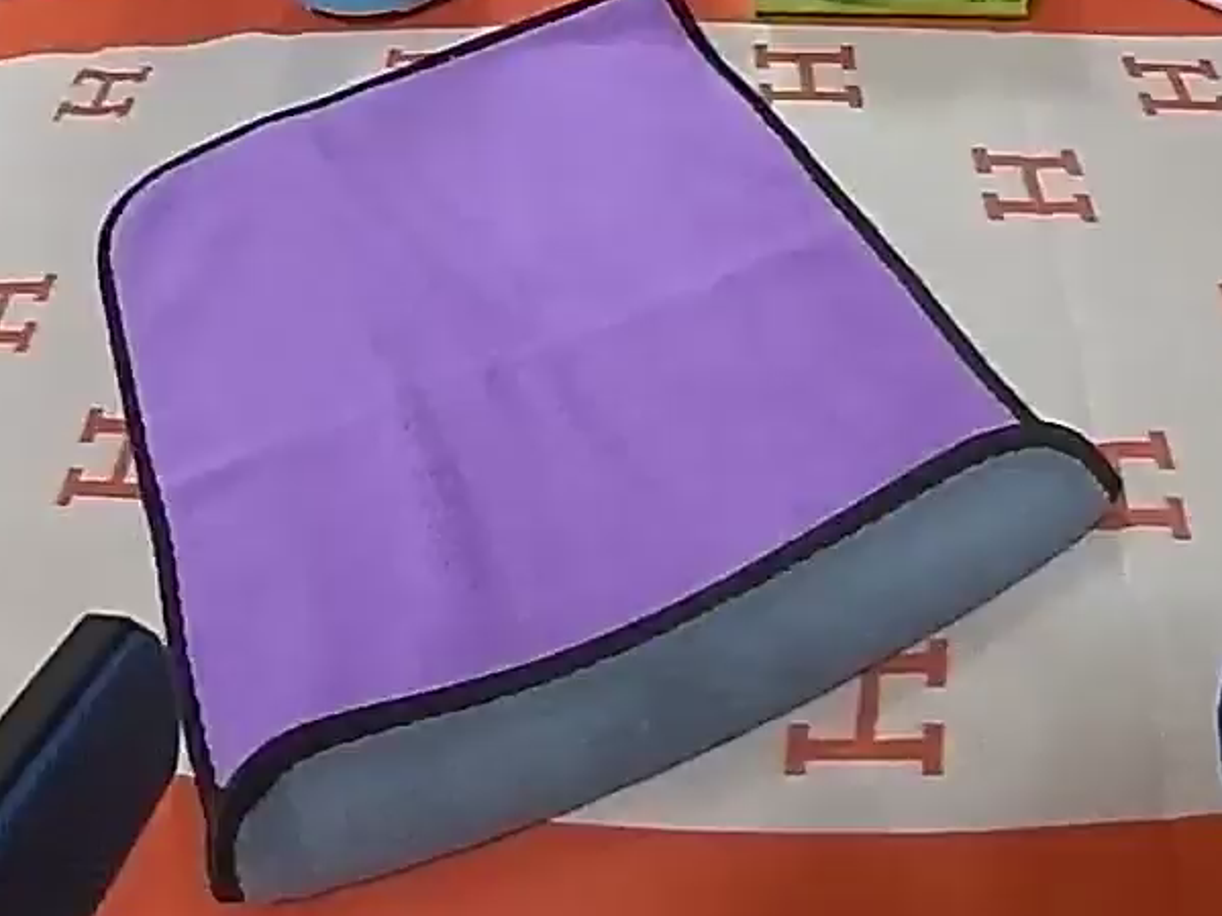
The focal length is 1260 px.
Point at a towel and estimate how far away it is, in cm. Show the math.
Position in the image: (533, 321)
Edge pixels: (158, 570), (907, 267)
Size in the image = sqrt((907 - 158)**2 + (570 - 267)**2) = 808 px
Physical size ~ 29.1 cm
Depth = focal length * physical size / size in the image = 1260 * 29.1 / 808 = 45.4 cm
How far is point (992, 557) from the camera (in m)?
0.372
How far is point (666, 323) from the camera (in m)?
0.455
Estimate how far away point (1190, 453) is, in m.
0.409
